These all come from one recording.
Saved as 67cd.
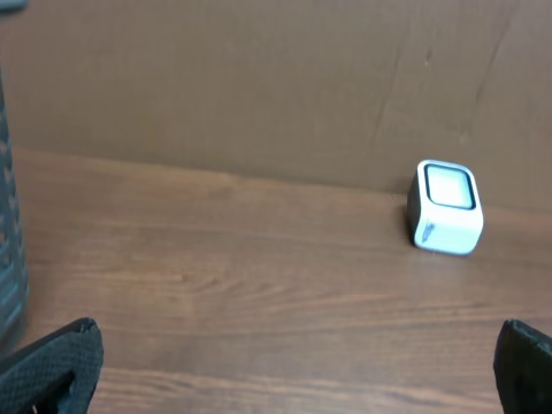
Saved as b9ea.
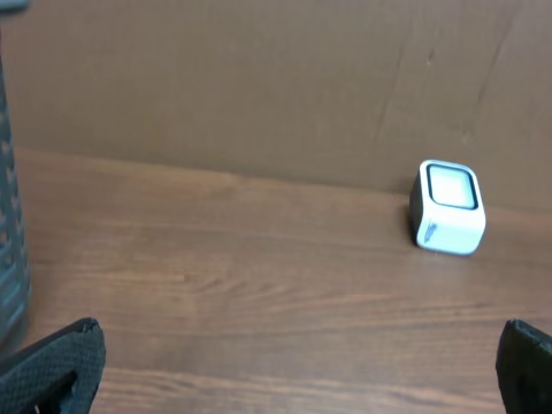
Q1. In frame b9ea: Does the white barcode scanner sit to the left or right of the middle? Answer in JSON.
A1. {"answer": "right"}

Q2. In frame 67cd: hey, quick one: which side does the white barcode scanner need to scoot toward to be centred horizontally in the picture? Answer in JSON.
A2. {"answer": "left"}

